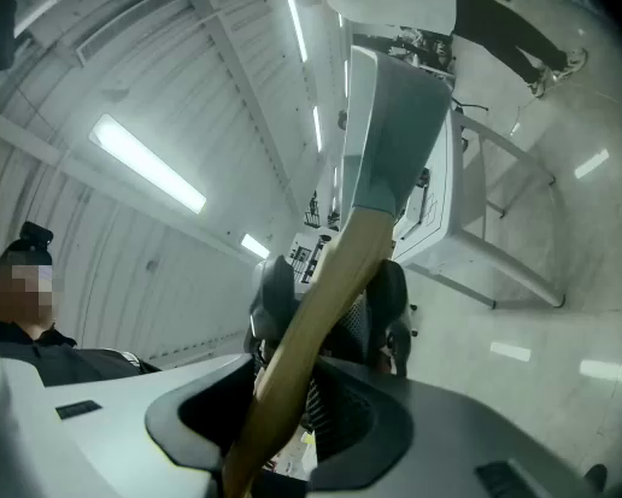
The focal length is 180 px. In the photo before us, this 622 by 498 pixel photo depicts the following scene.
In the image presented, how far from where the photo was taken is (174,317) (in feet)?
7.014

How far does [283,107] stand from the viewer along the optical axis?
10.053 feet

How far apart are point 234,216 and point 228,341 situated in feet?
10.041

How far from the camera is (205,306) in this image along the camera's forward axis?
2838mm

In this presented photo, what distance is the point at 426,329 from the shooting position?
181.9cm

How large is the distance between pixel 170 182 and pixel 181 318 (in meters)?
2.163

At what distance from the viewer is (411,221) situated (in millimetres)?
833

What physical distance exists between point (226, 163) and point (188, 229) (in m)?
1.151

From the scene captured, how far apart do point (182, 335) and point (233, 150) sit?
3093 mm

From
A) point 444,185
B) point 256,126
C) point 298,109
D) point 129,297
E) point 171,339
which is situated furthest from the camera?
point 298,109

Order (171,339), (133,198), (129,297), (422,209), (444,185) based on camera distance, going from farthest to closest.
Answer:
(171,339), (129,297), (133,198), (422,209), (444,185)

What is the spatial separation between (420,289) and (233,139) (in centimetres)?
332.7

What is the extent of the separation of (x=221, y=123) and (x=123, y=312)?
2601 mm

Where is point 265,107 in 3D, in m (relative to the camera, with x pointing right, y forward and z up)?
(-0.665, 2.612, 2.359)

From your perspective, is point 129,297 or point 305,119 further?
point 305,119

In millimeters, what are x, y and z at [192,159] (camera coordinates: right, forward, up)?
(-1332, 1768, 1082)

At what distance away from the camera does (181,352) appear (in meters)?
2.406

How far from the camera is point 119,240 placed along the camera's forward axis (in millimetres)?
1198

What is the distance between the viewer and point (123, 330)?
1327 millimetres

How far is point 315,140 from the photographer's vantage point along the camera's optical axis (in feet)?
16.024

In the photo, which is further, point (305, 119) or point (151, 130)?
point (305, 119)

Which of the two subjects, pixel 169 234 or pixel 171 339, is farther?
pixel 171 339

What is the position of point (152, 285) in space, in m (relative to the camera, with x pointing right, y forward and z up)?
(-1.903, 1.684, -0.398)
